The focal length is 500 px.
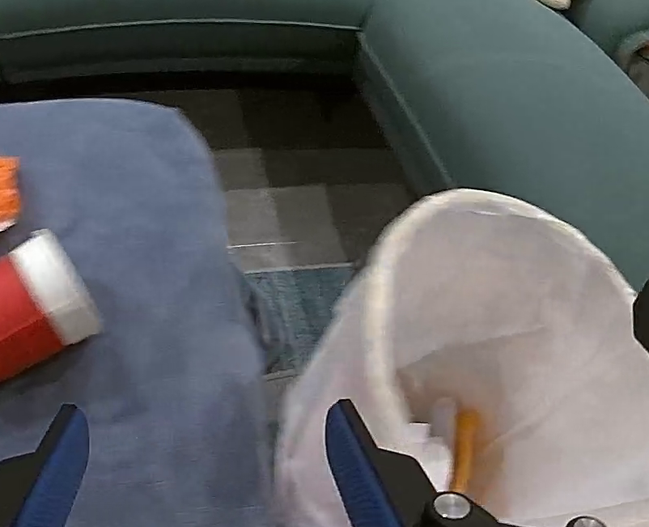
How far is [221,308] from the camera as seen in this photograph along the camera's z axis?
302 millimetres

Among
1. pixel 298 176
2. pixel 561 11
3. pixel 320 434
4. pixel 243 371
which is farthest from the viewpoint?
pixel 561 11

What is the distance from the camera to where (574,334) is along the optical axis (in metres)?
0.342

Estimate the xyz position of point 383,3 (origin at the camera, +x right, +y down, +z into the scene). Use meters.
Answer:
(0.132, -0.477, 0.839)

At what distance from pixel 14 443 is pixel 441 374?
0.335 m

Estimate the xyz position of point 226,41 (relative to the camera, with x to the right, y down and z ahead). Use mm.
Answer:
(-156, -395, 812)

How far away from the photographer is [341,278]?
899 mm

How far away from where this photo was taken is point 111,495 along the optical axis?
8.51 inches

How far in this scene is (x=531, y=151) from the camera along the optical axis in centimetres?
62.1

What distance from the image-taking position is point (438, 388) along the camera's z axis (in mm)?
428

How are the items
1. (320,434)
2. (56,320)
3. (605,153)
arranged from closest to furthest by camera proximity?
(56,320)
(320,434)
(605,153)

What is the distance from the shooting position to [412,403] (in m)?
0.438

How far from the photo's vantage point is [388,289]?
223 mm

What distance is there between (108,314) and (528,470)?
0.345m

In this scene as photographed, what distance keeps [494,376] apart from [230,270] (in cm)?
24.1

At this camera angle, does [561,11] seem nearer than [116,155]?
No

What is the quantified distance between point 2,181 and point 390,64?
2.193ft

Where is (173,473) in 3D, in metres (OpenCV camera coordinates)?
(-0.074, 0.110, 0.233)

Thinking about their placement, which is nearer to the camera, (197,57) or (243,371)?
(243,371)

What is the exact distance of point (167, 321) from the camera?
0.284m

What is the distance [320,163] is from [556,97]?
52.9 centimetres

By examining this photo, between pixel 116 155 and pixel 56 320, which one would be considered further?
pixel 116 155

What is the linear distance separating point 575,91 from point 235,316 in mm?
780
